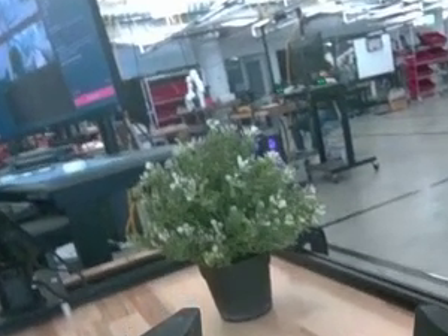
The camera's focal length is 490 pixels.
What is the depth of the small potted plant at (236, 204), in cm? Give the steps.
Physical size ≈ 14.3 cm
Endpoints: (189, 260), (277, 158)
Size in the image = sqrt((277 - 189)^2 + (260 - 158)^2) = 135 px
Distance = focal length * physical size / size in the image = 490 * 14.3 / 135 = 51.9 cm
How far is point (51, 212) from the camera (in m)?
1.117
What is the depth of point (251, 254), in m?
0.528
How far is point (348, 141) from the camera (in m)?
5.015
